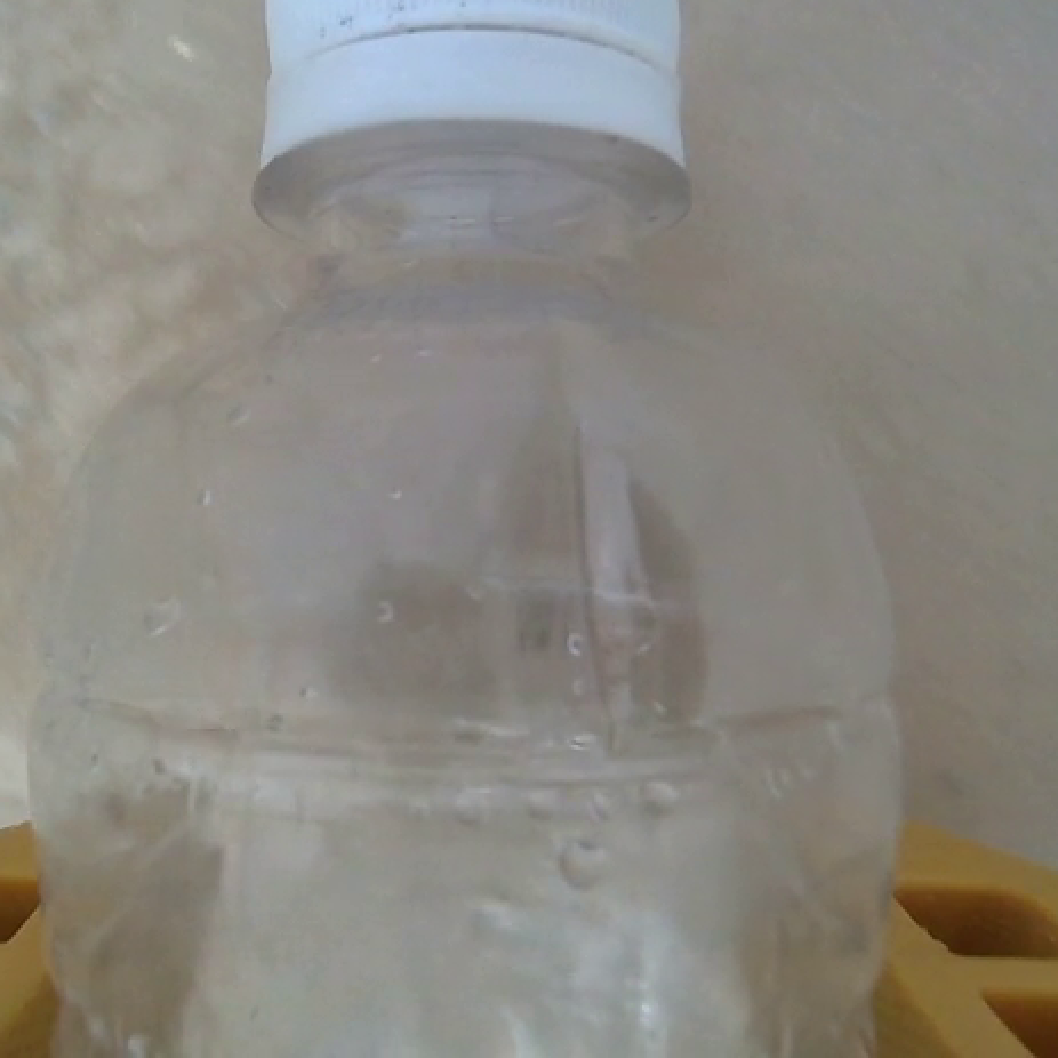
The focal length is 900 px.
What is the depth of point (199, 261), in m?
0.114
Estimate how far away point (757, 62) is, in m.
0.089
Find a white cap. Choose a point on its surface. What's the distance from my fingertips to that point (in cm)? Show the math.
Where the fingertips would meet: at (476, 828), depth ≈ 9.4 cm
White cap: at (380, 42), depth ≈ 6.8 cm
Forward = object depth - fingertip depth = 6.8 - 9.4 = -2.6 cm
Right of the fingertips ≈ -0.7 cm
Down from the fingertips ≈ -6.9 cm
Distance = √(forward² + right² + down²) = √((-2.6)² + (-0.7)² + (-6.9)²) = 7.4 cm
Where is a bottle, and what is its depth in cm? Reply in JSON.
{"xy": [467, 727], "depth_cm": 5.4}
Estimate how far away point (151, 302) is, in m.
0.118
